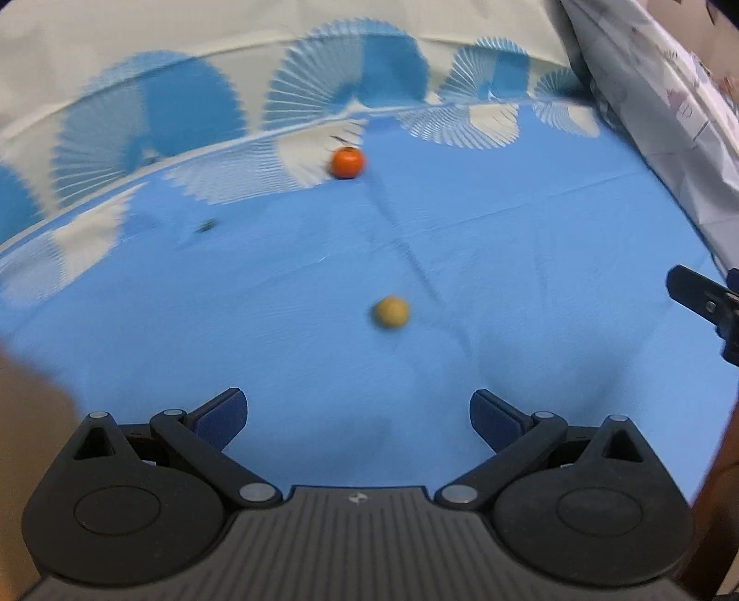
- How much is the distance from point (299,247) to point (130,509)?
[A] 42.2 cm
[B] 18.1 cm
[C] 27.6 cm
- C
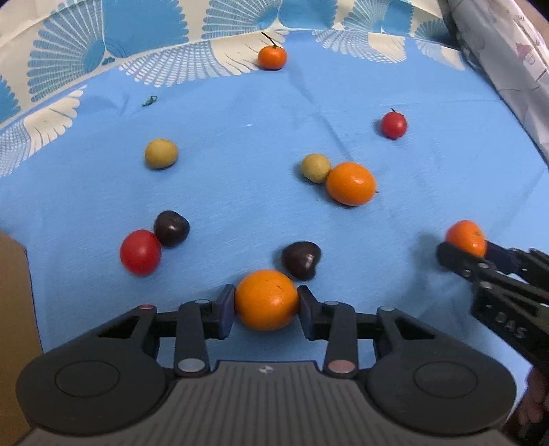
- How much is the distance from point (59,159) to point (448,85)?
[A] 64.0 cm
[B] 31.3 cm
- A
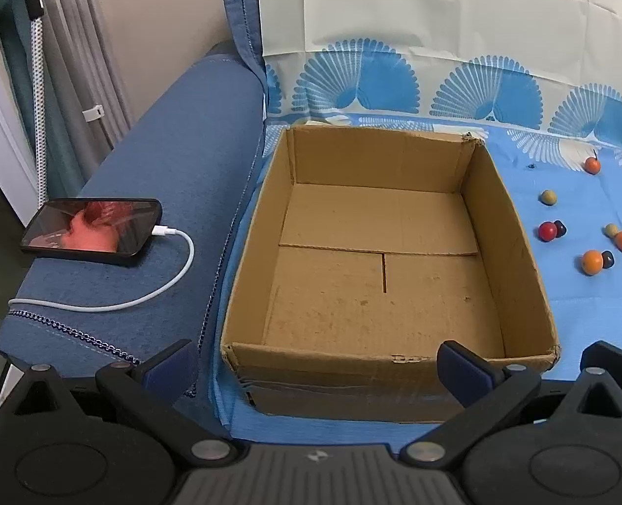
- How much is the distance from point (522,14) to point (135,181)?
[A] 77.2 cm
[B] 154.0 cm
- A
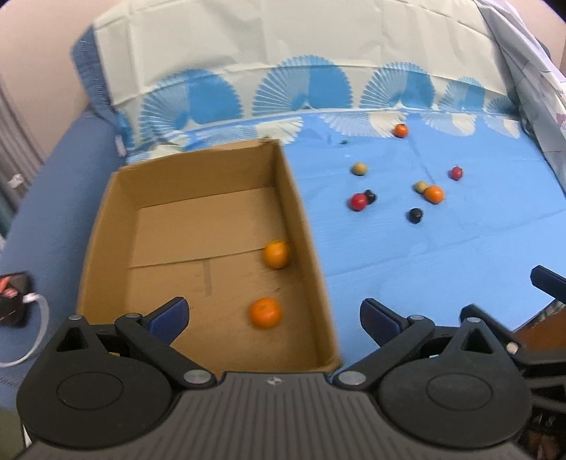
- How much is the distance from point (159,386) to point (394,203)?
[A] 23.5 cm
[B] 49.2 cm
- B
